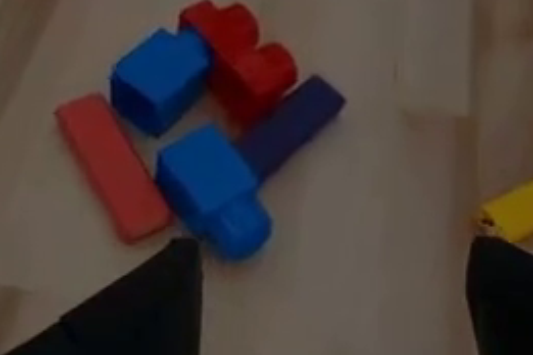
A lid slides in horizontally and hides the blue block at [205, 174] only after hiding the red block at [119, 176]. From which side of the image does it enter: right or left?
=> left
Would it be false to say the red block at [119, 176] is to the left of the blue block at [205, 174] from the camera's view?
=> no
